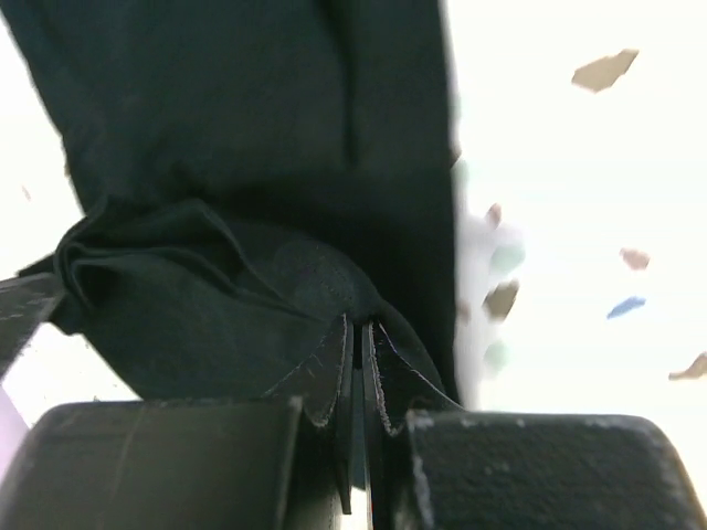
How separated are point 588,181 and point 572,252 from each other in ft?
0.089

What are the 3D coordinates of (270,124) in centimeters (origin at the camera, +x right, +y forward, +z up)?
(-4.2, 19.6, 6.7)

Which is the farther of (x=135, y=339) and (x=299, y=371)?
(x=135, y=339)

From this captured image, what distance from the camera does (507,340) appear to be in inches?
7.59

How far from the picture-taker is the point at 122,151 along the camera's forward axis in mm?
253

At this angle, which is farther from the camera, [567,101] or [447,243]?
[447,243]

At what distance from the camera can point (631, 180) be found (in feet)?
0.473

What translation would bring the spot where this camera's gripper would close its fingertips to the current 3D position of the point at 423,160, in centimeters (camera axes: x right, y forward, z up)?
(2.6, 2.2, 6.2)

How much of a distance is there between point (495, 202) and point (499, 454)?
14.9cm

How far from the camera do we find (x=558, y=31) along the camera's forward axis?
0.136m

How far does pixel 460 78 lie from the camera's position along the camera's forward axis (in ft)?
0.511

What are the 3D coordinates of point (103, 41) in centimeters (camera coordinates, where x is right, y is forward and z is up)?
(-13.6, 22.5, 12.1)

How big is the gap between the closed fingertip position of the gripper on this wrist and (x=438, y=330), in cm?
6.4

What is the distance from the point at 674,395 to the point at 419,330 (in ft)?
0.342

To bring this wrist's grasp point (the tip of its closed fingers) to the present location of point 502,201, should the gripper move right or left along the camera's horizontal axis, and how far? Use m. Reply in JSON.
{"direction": "right", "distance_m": 0.055}

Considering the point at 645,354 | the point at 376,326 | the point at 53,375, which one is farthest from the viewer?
the point at 53,375

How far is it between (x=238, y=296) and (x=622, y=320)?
0.175 m

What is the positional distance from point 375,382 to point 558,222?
109 millimetres

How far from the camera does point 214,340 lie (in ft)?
0.799

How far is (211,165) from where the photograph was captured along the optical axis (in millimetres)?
223

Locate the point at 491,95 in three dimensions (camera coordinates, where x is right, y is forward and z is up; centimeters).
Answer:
(4.6, 15.3, 6.3)

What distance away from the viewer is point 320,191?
0.197 m

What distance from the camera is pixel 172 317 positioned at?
250 mm

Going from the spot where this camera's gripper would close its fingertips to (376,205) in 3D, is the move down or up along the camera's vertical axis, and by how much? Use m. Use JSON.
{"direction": "up", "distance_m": 0.046}

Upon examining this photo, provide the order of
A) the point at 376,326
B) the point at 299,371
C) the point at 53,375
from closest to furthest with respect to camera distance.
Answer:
the point at 299,371, the point at 376,326, the point at 53,375

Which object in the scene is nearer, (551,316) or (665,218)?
(665,218)

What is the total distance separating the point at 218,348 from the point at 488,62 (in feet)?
0.643
